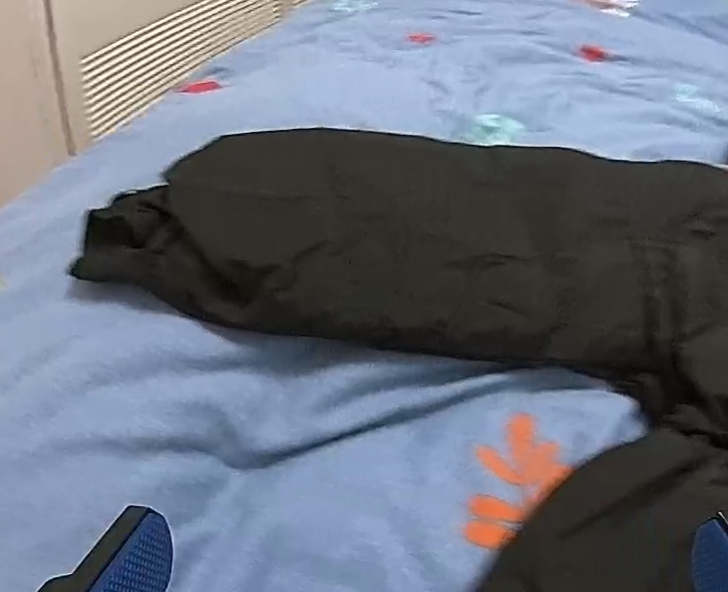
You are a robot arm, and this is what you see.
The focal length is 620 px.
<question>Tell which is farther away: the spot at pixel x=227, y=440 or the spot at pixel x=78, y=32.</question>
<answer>The spot at pixel x=78, y=32.</answer>
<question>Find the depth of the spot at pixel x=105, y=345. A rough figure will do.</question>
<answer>~344 millimetres.</answer>
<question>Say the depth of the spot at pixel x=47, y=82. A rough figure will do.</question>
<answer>~834 millimetres.</answer>
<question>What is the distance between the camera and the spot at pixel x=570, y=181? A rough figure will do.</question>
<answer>~462 millimetres.</answer>
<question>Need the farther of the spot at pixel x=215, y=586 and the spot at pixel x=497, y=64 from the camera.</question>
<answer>The spot at pixel x=497, y=64.</answer>
